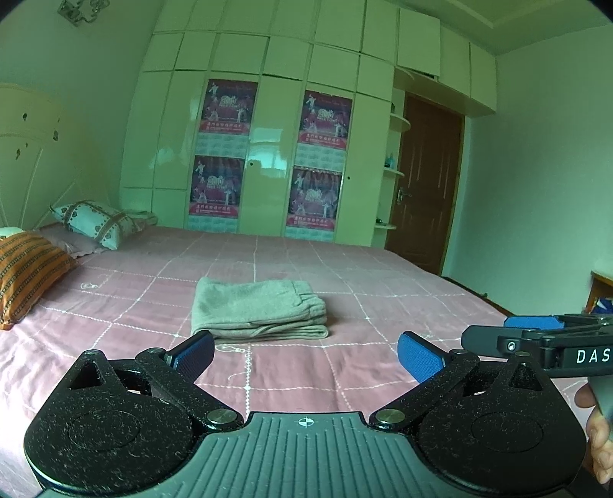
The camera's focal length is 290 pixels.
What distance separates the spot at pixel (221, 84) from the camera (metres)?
The photo places the spot at pixel (221, 84) at a depth of 1.8 metres.
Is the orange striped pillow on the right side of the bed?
No, it's on the left.
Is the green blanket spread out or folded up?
It is folded up.
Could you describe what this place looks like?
This is a bedroom with pale green walls and a large bed covered in a pink spread, with cushions along the left. Tall, glossy green cupboards decorated with posters stand behind it, next to a brown door. A black gripper reaches in from the bottom of the view, and part of a hand shows at the right edge.
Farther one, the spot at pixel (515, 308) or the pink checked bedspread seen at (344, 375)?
Comparing the spot at pixel (515, 308) with the pink checked bedspread seen at (344, 375), the object at greater depth is the spot at pixel (515, 308).
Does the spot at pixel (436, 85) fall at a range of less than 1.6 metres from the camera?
no
